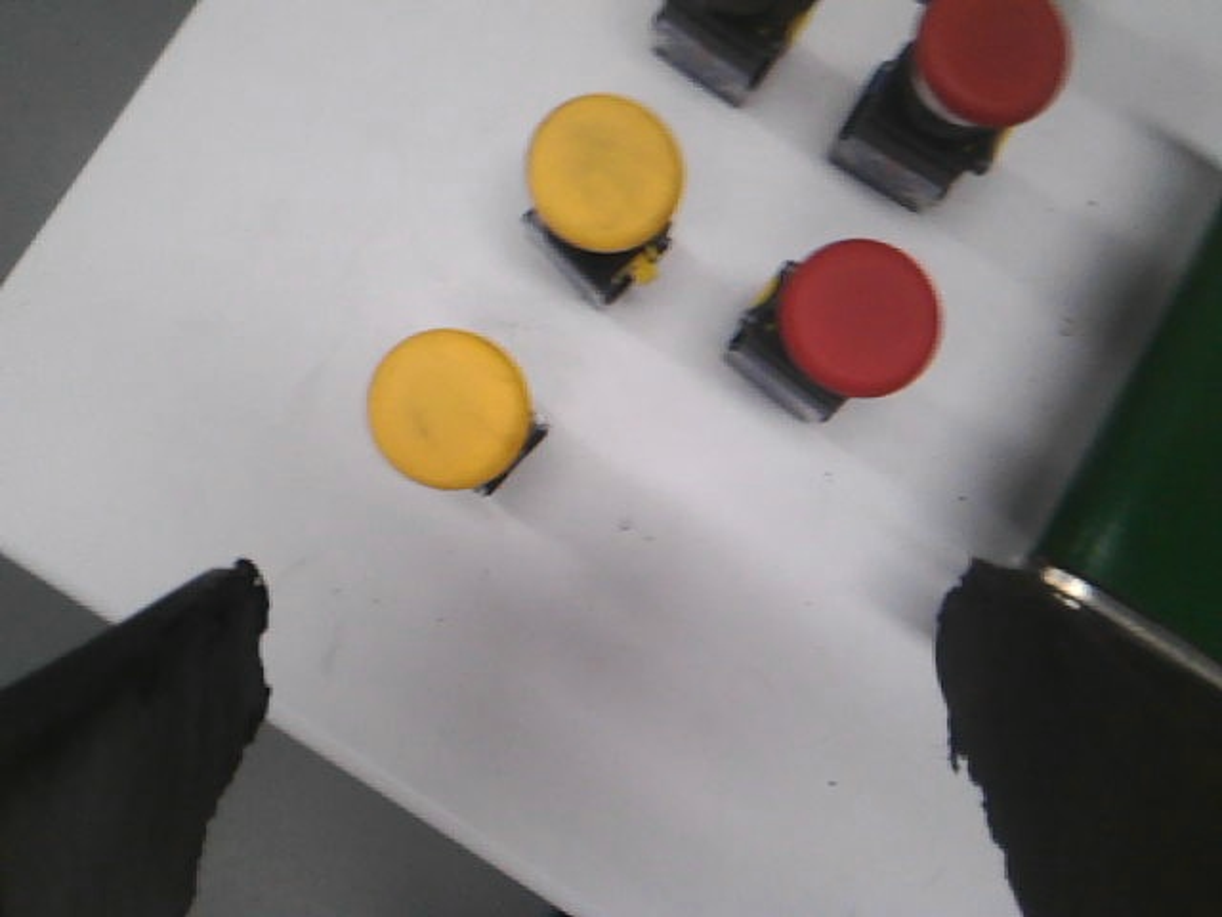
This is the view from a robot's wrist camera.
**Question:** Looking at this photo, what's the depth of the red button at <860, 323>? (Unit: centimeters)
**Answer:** 22.0

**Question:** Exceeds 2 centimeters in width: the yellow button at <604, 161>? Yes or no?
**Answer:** Yes.

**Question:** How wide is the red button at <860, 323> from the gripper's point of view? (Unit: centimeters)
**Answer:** 3.7

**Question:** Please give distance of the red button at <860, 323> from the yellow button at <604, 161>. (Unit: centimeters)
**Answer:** 7.1

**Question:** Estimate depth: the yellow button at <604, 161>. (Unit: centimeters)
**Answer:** 22.1

